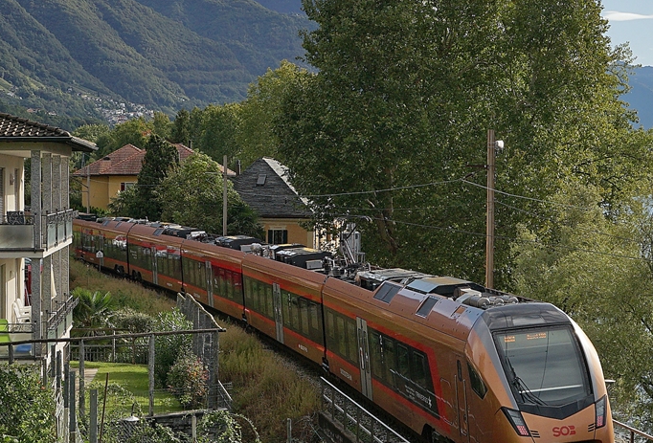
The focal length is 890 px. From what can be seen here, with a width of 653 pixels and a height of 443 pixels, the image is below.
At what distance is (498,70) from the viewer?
32631 mm

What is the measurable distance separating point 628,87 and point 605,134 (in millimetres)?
14863

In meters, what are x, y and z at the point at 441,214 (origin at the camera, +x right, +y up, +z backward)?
(4.03, 0.24, -31.07)

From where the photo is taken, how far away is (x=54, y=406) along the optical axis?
14.7 m

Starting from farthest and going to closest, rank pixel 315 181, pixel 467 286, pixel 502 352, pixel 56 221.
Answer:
pixel 315 181
pixel 56 221
pixel 467 286
pixel 502 352

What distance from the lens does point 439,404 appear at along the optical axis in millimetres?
15360

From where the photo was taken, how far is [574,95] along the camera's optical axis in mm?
34095

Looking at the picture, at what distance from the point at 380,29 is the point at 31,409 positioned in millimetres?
21331

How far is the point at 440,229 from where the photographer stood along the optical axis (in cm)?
3103

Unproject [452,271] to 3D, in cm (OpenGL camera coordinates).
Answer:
(450, -177, -3191)

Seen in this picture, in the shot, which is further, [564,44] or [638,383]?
[564,44]

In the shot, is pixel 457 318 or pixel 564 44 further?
pixel 564 44

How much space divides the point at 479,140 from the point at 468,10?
544cm

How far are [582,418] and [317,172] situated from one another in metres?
19.8

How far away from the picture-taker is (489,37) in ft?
109

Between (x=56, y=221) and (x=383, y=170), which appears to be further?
(x=383, y=170)

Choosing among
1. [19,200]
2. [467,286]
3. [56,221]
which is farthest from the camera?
[19,200]

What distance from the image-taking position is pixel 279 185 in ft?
186

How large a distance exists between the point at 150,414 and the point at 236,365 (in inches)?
230

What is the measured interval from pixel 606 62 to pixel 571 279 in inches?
696

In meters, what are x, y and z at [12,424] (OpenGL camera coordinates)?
(-4.89, -3.16, -14.29)

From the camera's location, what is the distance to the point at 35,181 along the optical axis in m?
21.3

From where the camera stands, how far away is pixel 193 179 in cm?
5302
